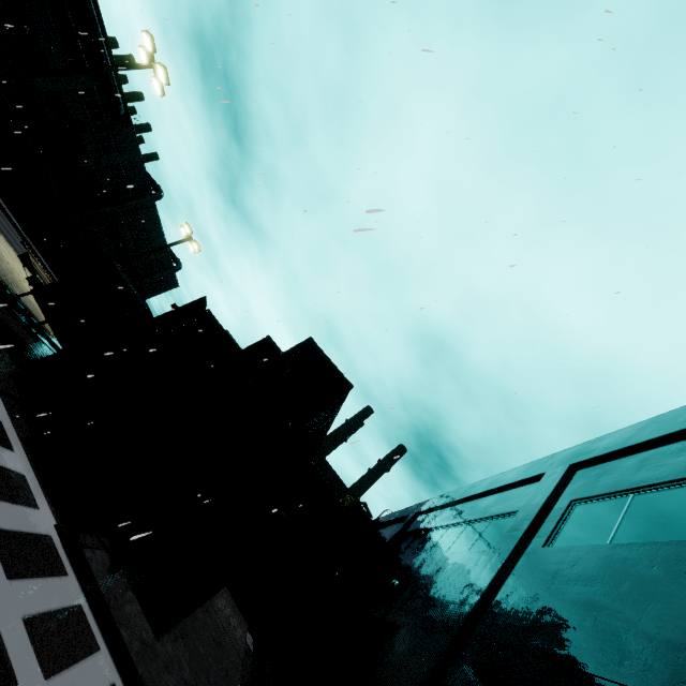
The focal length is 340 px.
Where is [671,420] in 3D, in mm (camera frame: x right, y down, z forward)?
(7015, 1659, 7324)

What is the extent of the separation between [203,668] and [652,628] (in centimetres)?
1070

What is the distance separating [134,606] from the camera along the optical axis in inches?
297

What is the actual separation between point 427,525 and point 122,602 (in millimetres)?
12154

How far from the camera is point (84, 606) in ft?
20.5

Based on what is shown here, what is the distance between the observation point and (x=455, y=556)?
34.0 feet

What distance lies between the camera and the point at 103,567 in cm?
722

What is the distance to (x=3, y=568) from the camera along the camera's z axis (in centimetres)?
486

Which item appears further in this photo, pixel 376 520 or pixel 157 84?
pixel 376 520

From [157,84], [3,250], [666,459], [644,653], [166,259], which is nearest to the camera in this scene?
[644,653]

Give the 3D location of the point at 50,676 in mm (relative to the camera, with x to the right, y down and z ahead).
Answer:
(-3839, 4388, 4508)

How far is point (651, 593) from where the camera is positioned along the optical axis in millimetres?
4625

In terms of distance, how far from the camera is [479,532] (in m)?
10.9

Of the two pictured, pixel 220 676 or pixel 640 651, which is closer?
pixel 640 651

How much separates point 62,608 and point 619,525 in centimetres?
979

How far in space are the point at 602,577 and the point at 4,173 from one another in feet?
174

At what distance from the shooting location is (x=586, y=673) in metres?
4.38

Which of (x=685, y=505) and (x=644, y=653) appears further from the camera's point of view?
(x=685, y=505)

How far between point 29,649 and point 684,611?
8.19 m

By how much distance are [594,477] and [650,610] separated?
429cm

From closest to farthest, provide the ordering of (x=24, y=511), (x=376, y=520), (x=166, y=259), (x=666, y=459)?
(x=24, y=511) < (x=666, y=459) < (x=376, y=520) < (x=166, y=259)

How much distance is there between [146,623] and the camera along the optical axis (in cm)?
761

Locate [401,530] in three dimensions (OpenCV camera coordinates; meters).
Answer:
(3.01, 9.64, 17.67)
